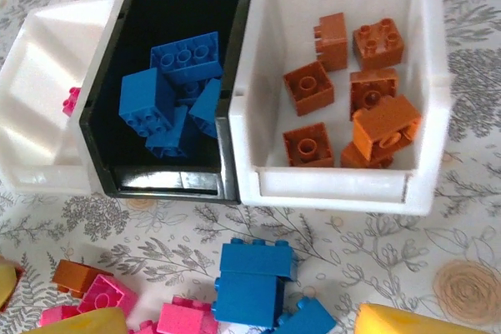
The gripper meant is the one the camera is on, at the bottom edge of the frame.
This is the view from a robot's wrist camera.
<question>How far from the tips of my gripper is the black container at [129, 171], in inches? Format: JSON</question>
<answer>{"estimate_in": 7.6}</answer>
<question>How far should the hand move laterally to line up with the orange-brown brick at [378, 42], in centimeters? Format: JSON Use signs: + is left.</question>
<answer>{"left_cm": -11.2}</answer>
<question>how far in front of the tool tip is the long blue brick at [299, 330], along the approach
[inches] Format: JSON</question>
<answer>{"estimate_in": 2.8}</answer>
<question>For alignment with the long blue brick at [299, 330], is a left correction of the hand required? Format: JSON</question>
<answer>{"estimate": false}</answer>
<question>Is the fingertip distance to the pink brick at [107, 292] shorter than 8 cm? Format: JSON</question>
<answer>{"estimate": false}</answer>
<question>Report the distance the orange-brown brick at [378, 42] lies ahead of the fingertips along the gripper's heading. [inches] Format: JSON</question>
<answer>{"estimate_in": 8.4}</answer>
